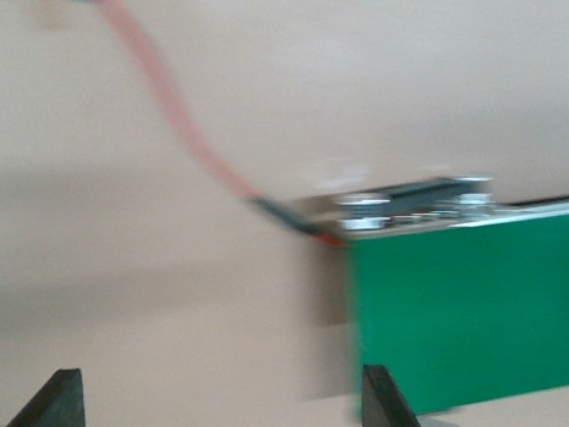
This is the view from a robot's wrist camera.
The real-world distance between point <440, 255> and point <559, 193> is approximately 16.9 cm.
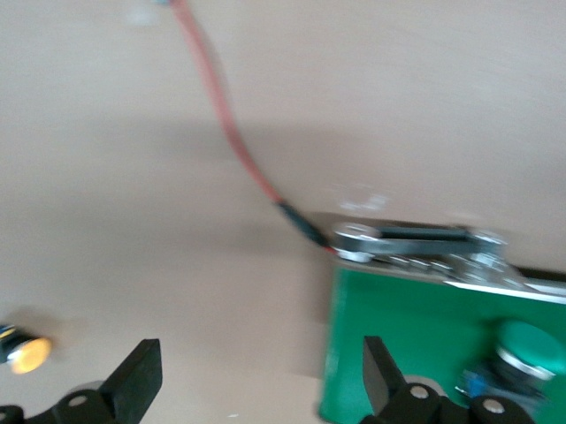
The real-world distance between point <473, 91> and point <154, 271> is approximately 34.1 cm.
